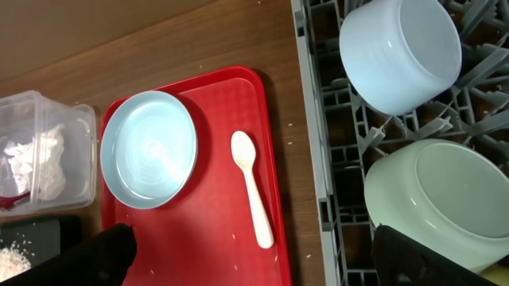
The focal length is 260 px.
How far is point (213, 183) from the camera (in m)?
0.376
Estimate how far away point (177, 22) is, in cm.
44.1
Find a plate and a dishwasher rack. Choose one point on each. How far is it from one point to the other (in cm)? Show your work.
Plate: at (149, 149), depth ≈ 41.9 cm
Dishwasher rack: at (318, 159), depth ≈ 23.8 cm
Gap across the image ≈ 22.9 cm
Depth gap = 41.9 - 23.8 = 18.1 cm
Distance = √(gap across the image² + depth gap²) = √(22.9² + 18.1²) = 29.2 cm
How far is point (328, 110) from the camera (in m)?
0.324
